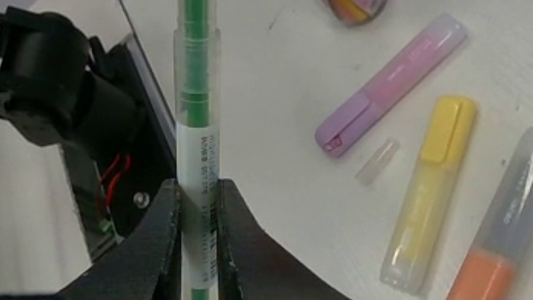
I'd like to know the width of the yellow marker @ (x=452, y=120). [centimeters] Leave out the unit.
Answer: 2.3
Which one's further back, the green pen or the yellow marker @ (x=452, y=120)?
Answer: yellow marker
